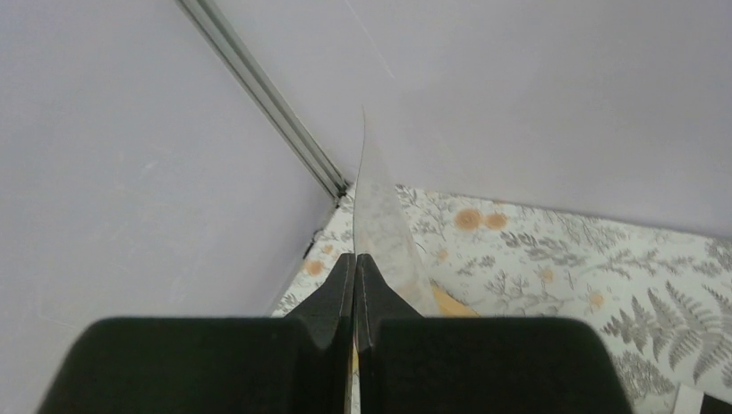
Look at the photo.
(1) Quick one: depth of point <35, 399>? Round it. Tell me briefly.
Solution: Around 17 in.
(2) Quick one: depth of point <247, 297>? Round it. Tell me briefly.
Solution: Around 25 in.
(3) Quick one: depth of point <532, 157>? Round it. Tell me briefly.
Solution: Around 18 in.
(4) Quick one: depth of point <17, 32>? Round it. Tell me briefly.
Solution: Around 15 in.
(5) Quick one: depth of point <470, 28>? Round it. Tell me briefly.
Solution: Around 14 in.
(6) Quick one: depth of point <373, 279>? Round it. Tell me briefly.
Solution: Around 4 in.
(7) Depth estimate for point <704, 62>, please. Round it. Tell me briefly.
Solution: Roughly 11 in.
